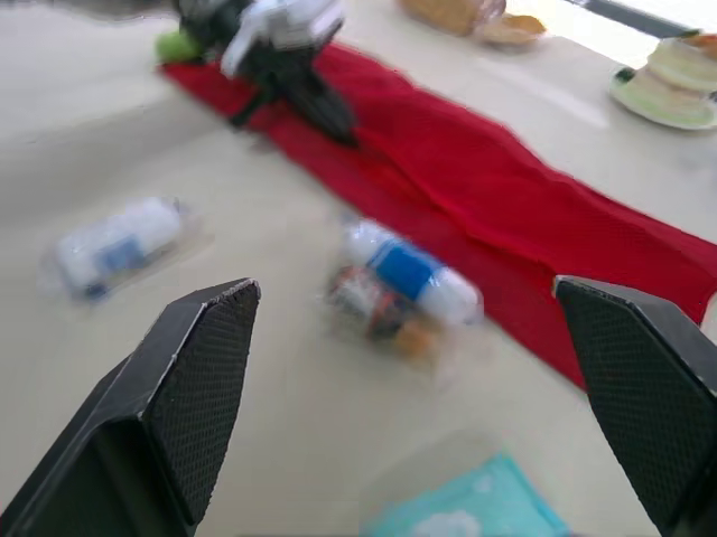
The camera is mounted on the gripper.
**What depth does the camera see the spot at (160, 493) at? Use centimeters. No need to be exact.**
6 cm

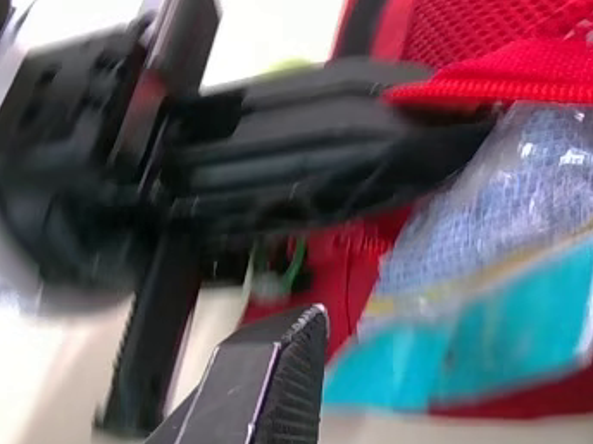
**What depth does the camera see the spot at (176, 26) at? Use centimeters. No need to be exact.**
16 cm

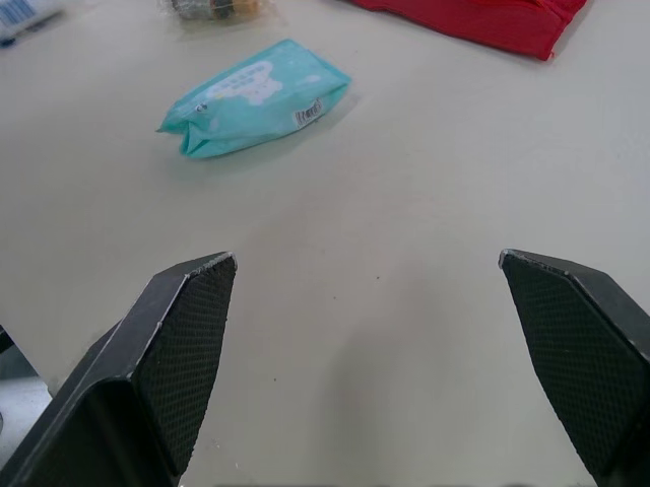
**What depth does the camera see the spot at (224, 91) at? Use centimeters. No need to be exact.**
20 cm

